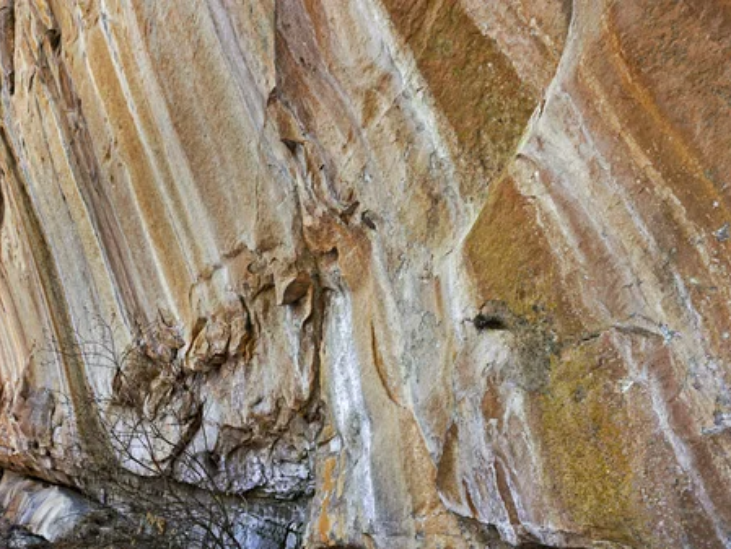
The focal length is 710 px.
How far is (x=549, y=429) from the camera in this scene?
7.67ft

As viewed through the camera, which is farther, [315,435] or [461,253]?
[315,435]

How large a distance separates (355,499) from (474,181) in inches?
64.3

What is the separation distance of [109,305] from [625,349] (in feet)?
15.0

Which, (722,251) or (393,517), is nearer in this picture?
(722,251)

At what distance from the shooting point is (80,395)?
662cm

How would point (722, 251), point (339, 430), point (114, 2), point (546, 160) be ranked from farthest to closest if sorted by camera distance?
point (114, 2) → point (339, 430) → point (546, 160) → point (722, 251)

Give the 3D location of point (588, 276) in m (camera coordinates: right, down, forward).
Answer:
(0.70, 0.01, 2.22)

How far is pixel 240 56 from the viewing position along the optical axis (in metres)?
3.76

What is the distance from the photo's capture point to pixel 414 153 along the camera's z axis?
290 cm

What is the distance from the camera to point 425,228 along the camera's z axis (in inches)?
115

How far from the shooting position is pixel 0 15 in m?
6.48

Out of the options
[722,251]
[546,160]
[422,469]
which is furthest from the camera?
[422,469]

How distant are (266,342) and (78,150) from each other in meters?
2.38

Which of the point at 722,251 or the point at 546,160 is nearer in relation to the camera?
the point at 722,251

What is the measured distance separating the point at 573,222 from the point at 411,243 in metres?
0.90

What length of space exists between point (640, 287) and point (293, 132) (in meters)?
1.97

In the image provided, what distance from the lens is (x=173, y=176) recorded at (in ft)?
14.6

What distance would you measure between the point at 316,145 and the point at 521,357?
1.52 metres

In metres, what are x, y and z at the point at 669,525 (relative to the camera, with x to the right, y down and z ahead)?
(0.88, 0.72, 2.04)

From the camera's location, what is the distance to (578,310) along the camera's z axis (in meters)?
2.25

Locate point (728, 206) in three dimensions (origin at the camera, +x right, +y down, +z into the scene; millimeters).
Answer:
(973, -183, 1889)

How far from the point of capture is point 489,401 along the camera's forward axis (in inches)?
99.9
